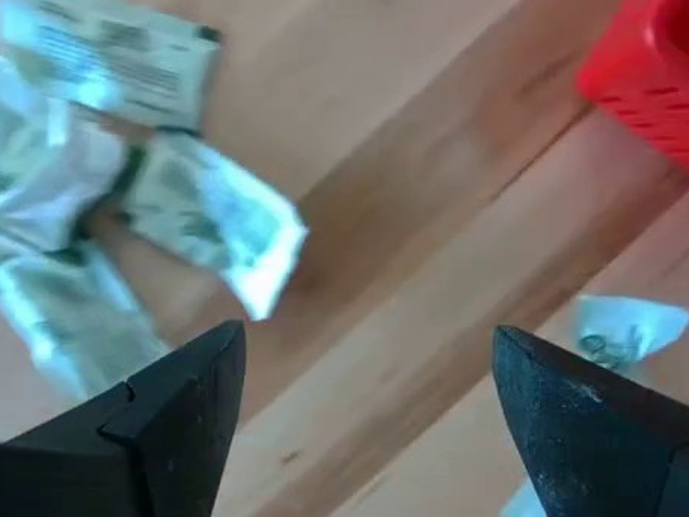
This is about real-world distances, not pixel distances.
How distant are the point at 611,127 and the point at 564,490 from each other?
13.3 centimetres

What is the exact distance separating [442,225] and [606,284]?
63mm

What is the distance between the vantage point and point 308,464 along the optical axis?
16.7 cm

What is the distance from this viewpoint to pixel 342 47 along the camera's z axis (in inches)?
6.22

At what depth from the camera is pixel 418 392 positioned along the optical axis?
16.9 cm

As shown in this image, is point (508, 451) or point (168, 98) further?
point (508, 451)

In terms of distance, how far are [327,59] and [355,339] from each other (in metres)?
0.092

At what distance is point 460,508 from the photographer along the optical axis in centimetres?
17.4

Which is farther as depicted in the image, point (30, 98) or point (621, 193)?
point (621, 193)

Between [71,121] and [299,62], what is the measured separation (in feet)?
0.235

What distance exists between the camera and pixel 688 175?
0.173 m

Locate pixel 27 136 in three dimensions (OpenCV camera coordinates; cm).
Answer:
(-9.8, -3.8, 14.8)

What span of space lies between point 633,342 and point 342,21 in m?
0.143

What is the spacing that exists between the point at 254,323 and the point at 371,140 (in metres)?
0.072

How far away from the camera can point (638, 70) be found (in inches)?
4.89

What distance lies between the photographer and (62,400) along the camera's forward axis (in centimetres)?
15.7

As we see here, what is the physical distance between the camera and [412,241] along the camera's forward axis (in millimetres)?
165

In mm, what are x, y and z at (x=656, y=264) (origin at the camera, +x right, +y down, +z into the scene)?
(111, 2, 175)

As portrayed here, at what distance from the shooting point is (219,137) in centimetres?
15.6

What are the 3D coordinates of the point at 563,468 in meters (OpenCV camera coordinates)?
(0.037, 0.035, 0.082)

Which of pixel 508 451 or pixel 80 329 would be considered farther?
pixel 508 451
